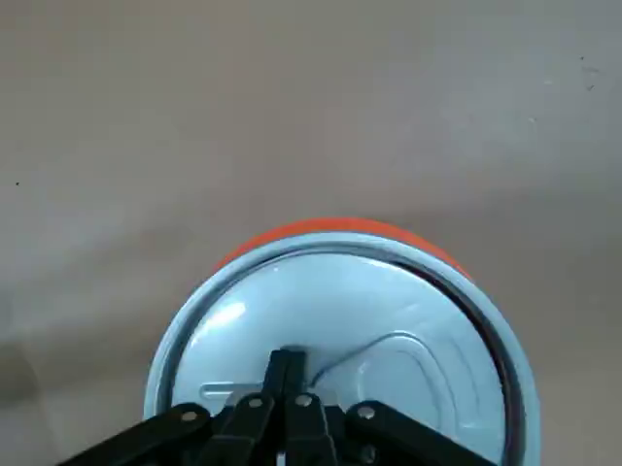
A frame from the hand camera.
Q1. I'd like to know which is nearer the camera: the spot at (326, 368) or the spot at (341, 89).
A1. the spot at (326, 368)

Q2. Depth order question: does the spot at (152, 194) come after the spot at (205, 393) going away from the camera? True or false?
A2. true

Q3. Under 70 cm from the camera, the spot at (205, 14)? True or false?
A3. true

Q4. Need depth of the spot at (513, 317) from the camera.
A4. 34.8 cm

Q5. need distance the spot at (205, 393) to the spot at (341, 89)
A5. 29.6 cm

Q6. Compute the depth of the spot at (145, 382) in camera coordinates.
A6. 37.3 cm

